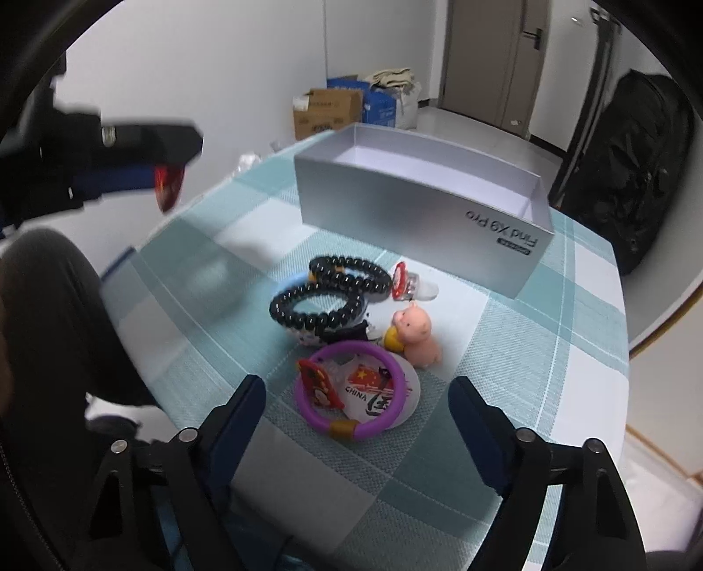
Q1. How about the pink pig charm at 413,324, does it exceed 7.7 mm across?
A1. yes

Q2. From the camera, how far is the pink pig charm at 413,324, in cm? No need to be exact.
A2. 14 cm

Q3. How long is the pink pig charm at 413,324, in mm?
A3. 34 mm

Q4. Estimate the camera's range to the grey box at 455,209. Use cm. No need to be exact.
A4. 15 cm

